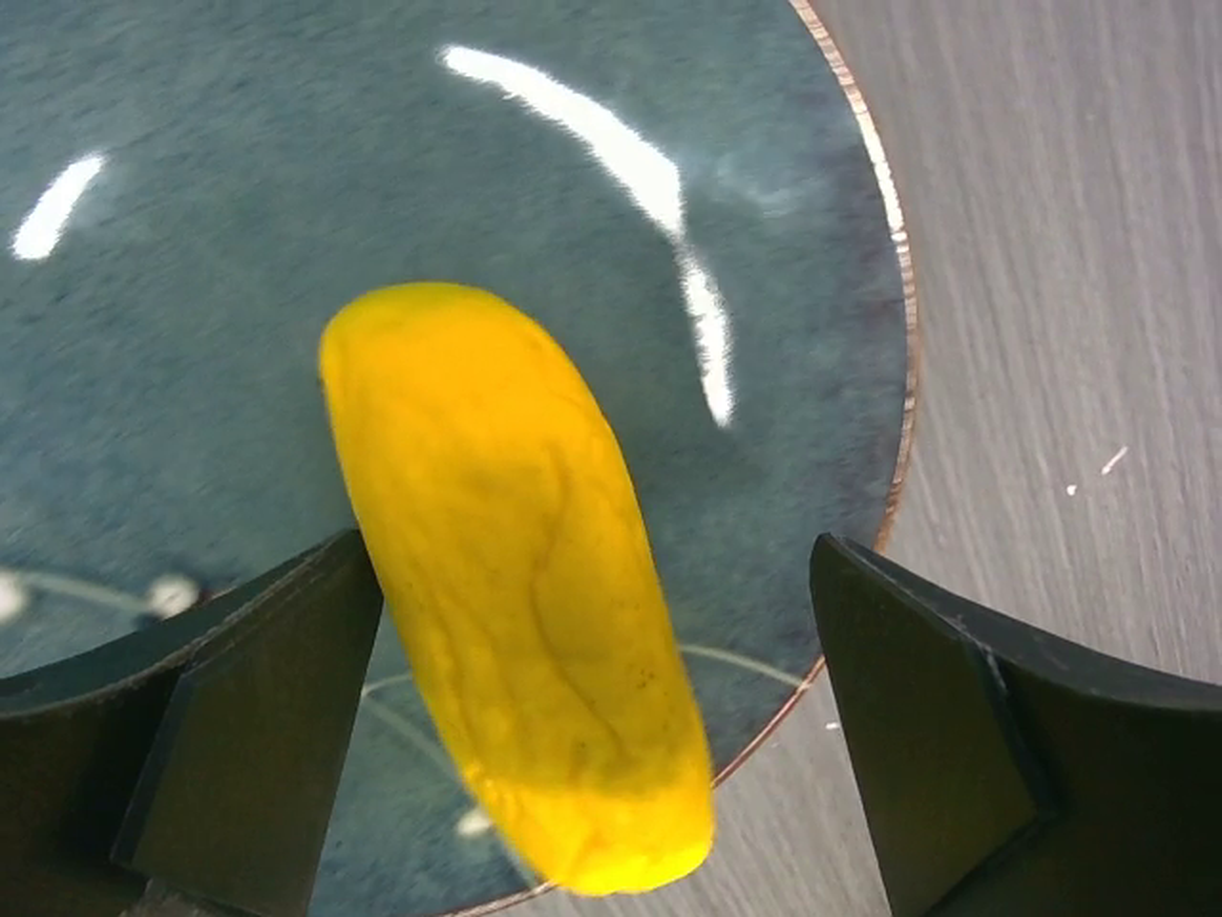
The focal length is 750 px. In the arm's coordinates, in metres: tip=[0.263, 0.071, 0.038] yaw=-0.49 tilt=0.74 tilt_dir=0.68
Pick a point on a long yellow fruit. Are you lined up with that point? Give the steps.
Long yellow fruit: at (482, 459)
Going straight down, the gripper lands at: (596, 554)
Gap right in the picture ≈ -0.025 m
Gap up in the picture ≈ 0.025 m
Picture right, in the arm's axes = (cos(yaw), sin(yaw)) = (cos(-0.49), sin(-0.49)) = (0.882, -0.471)
Picture up, in the arm's axes = (-sin(yaw), cos(yaw)) = (0.471, 0.882)
Move = gap right × picture right + gap up × picture up = -0.025 × (0.882, -0.471) + 0.025 × (0.471, 0.882) = (-0.010, 0.034) m
Target = tip + move = (0.263, 0.071) + (-0.010, 0.034) = (0.253, 0.105) m
Distance to move = √((-0.010)² + 0.034²) = 0.035 m
Lined up (within 0.02 m)? 0.035 ≥ 0.02, so no
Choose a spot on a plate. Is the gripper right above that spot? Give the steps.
Plate: at (642, 170)
Going straight down, the gripper lands at: (596, 554)
Gap right in the picture ≈ 0.013 m
Gap up in the picture ≈ 0.075 m
Picture right, in the arm's axes = (cos(yaw), sin(yaw)) = (cos(-0.49), sin(-0.49)) = (0.882, -0.471)
Picture up, in the arm's axes = (-sin(yaw), cos(yaw)) = (0.471, 0.882)
Move = gap right × picture right + gap up × picture up = 0.013 × (0.882, -0.471) + 0.075 × (0.471, 0.882) = (0.047, 0.060) m
Target = tip + move = (0.263, 0.071) + (0.047, 0.060) = (0.310, 0.131) m
Distance to move = √(0.047² + 0.060²) = 0.076 m
Lined up (within 0.02 m)? 0.076 ≥ 0.02, so no
